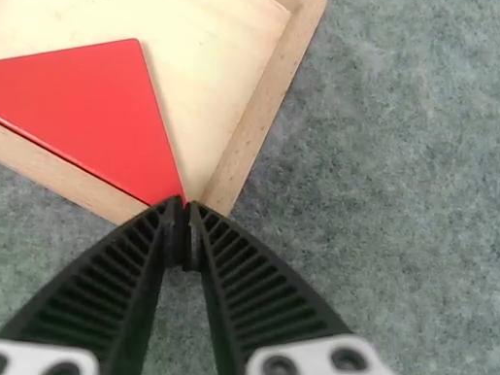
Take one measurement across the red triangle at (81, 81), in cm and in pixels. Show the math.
Physical size: about 4.1 cm
Edges: (45, 148), (102, 43)
Size in the image = sqrt((102 - 45)^2 + (148 - 43)^2) = 119 px
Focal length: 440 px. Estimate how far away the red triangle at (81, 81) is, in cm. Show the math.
Distance = focal length * physical size / size in the image = 440 * 4.1 / 119 = 15.2 cm
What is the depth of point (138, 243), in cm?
11.3
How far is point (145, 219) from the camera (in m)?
0.119
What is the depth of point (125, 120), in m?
0.148
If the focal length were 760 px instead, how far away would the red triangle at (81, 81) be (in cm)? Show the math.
Distance = focal length * physical size / size in the image = 760 * 4.1 / 119 = 26.2 cm
